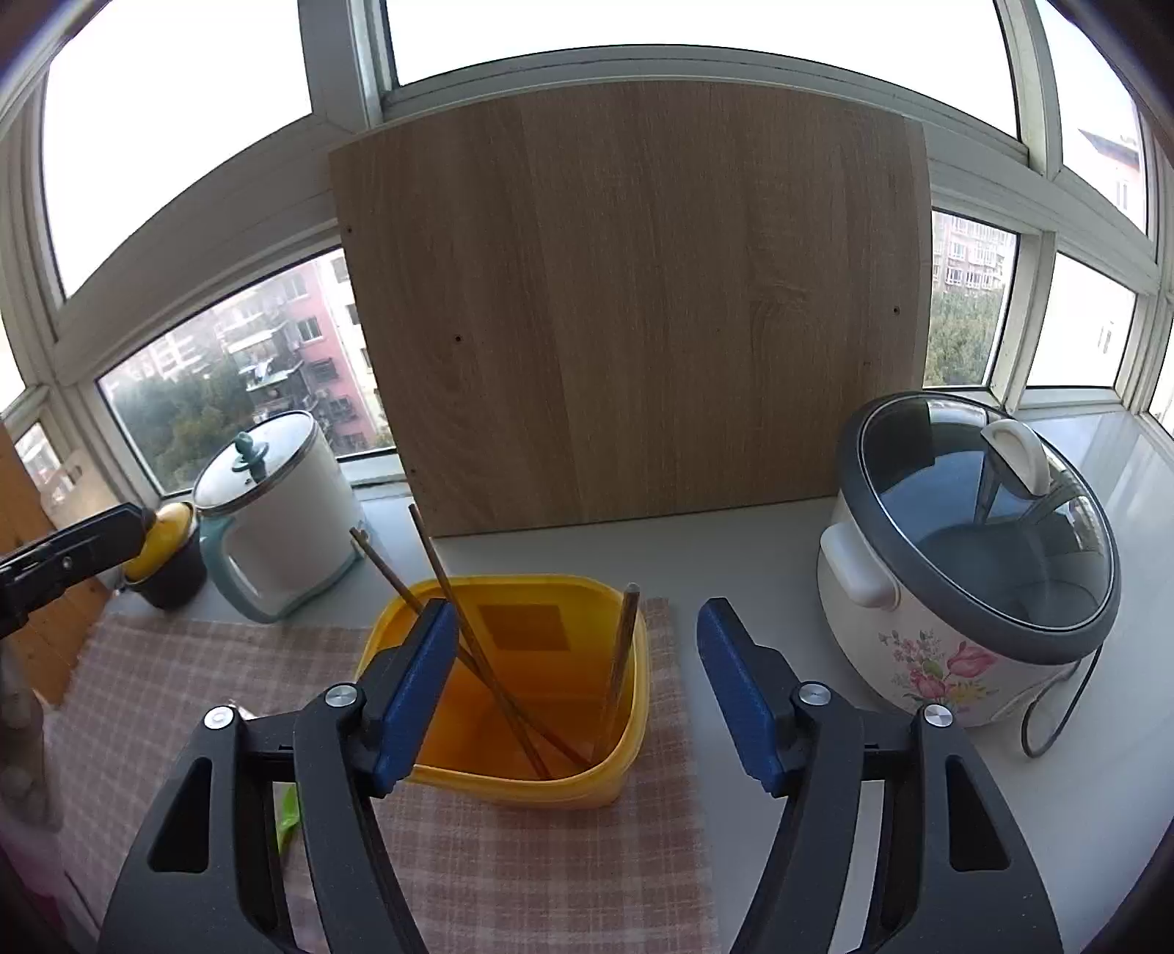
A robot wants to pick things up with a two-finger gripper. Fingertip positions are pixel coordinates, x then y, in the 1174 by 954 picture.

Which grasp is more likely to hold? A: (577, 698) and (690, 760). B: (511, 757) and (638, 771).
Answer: A

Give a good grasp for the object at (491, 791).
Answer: [[520, 723], [672, 639]]

